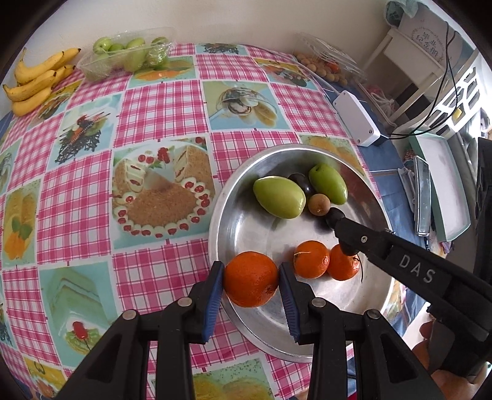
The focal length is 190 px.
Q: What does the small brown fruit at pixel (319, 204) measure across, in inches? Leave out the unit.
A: 1.0
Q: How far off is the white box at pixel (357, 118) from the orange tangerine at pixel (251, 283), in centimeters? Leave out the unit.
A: 33.6
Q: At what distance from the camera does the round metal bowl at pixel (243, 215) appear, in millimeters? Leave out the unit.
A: 184
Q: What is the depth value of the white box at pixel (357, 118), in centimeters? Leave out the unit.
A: 26.9
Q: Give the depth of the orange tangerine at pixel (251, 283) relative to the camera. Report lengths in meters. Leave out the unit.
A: 0.100
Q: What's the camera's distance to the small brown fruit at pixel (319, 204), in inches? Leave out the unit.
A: 7.6
